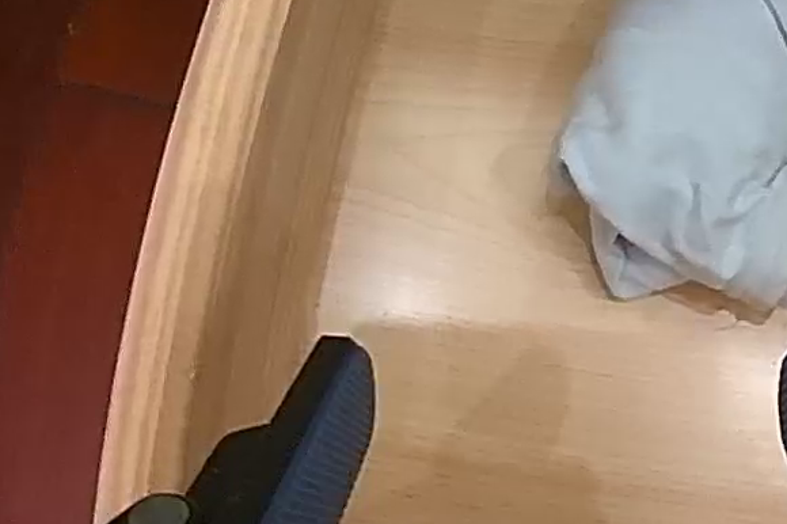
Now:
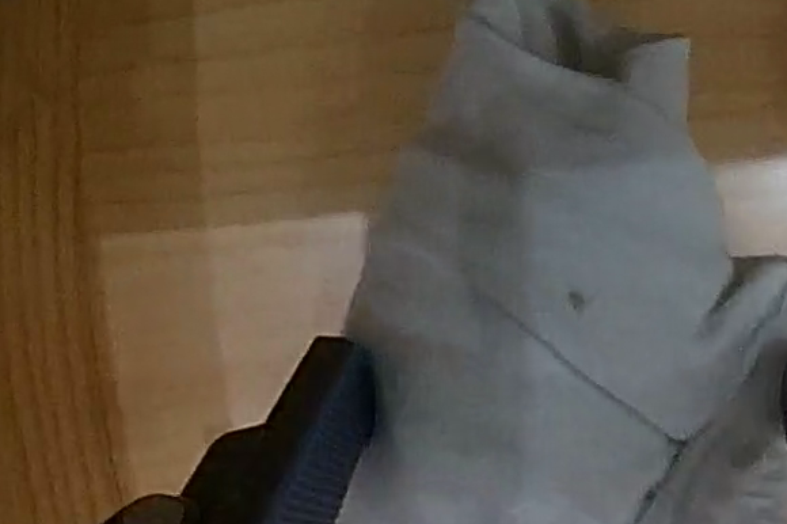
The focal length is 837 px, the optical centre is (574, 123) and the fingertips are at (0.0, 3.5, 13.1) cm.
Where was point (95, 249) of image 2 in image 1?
out of view
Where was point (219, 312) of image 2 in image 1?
[490, 0]
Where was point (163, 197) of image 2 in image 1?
out of view
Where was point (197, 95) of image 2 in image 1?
out of view
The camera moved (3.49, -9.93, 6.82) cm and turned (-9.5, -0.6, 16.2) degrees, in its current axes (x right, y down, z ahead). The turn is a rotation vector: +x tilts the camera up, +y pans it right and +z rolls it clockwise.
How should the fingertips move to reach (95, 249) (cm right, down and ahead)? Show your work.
In image 1: out of view, so can't triangulate
Depth by eye: about 14.8 cm
Right of the camera: about -9.7 cm
Down from the camera: about 2.5 cm
From the fingertips = (right, down, depth) - fingertips = (-9.7, 2.5, 14.8) - (0.0, 3.5, 13.1) = (-9.7, -1.0, 1.7) cm
Would closing now pinch that exact spot? no
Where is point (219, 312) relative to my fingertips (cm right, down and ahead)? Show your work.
In image 1: (490, 0)
Lens distortion: significant, but it mostly cancels in the depth
Corrected for the turn = (490, 0) rotated by (9.5, 0.6, -16.2) degrees = (444, -116)
Parallax in y = -116 - 312 = -428 px
Pixels from centre = -116 - 123 = -239 px
Depth = (focal length * move down - pixels from centre * move ahead) / parallax = (837 * (-9.93) - (-239) * 6.82) / (-428) = (-8311.41 - (-1629.98)) / (-428) = -6681.43 / (-428) = 15.6 cm
Right of the camera: about -7.2 cm
Down from the camera: about 3.9 cm
From the fingertips = (right, down, depth) - fingertips = (-7.2, 3.9, 15.6) - (0.0, 3.5, 13.1) = (-7.2, 0.4, 2.5) cm
Would closing now pinch that exact spot? no
